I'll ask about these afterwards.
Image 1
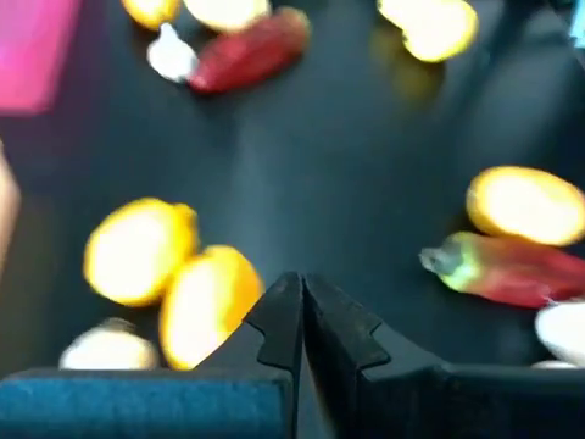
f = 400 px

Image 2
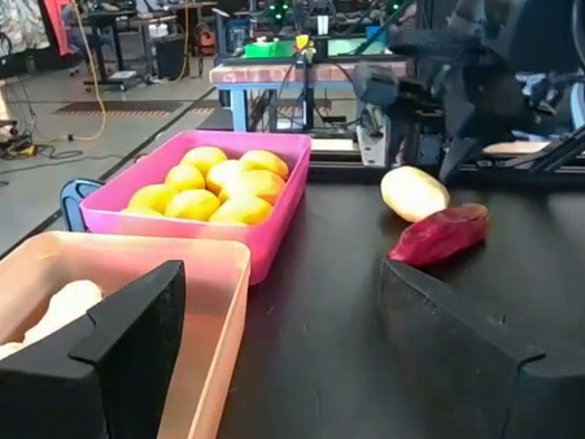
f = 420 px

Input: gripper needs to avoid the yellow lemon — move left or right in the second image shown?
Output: Right.
